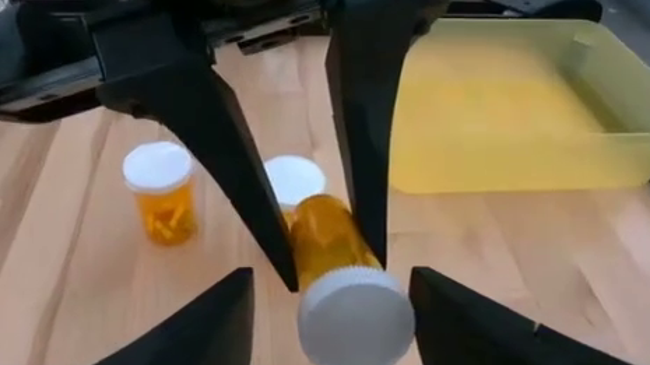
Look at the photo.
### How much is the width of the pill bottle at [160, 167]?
That'd be about 3.7 centimetres.

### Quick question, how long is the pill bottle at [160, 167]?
It comes to about 7.5 centimetres.

